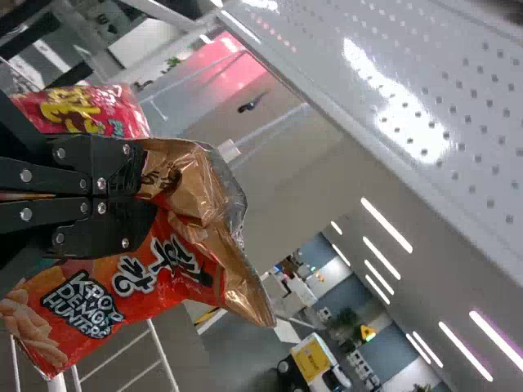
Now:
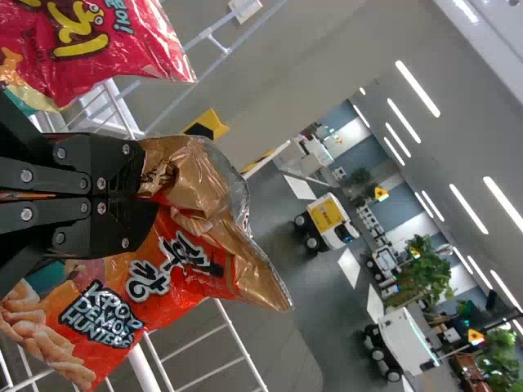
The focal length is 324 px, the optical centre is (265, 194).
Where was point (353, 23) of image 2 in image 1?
[317, 166]
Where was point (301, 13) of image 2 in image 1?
[273, 158]
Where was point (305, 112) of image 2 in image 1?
[281, 243]
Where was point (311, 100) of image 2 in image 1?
[287, 231]
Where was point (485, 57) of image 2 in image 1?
[370, 148]
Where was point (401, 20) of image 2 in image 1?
[358, 165]
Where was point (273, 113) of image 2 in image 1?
[250, 243]
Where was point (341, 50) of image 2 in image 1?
[310, 187]
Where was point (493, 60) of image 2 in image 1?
[376, 149]
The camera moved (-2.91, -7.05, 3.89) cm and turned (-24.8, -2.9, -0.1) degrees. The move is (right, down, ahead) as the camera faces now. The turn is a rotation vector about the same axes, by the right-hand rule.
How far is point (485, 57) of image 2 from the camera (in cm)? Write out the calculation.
Same point in image 1: (370, 148)
Lens distortion: small
Corrected for the turn = (370, 148) rotated by (24.8, 2.9, 0.1) degrees = (410, -18)
Shift in x = 410 - 485 = -75 px
Pixels from centre = 410 - 265 = 145 px
Depth = (focal length * move right - pixels from centre * move ahead) / shift = (324 * (-2.91) - 145 * 3.89) / (-75) = (-942.84 - 564.05) / (-75) = -1506.89 / (-75) = 20.1 cm
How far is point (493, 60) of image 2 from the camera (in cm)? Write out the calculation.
Same point in image 1: (376, 149)
Lens distortion: small
Corrected for the turn = (376, 149) rotated by (24.8, 2.9, 0.1) degrees = (417, -17)
Shift in y = -17 - 60 = -77 px
Pixels from centre = -17 - 194 = -211 px
Depth = (focal length * move down - pixels from centre * move ahead) / shift = (324 * (-7.05) - (-211) * 3.89) / (-77) = (-2284.2 - (-820.79)) / (-77) = -1463.41 / (-77) = 19.0 cm
